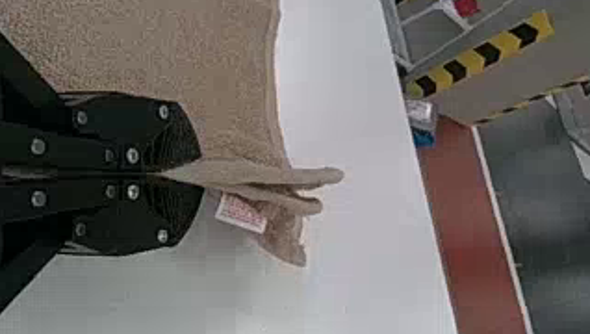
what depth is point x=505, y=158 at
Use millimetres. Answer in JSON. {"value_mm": 3212}
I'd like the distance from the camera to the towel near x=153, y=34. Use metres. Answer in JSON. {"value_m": 0.265}
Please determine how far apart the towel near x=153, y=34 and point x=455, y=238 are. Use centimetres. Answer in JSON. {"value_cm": 219.4}
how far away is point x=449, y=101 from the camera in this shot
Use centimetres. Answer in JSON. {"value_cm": 241.2}
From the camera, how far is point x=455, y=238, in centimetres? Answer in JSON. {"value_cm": 216.4}
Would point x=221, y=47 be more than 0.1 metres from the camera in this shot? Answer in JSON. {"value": true}
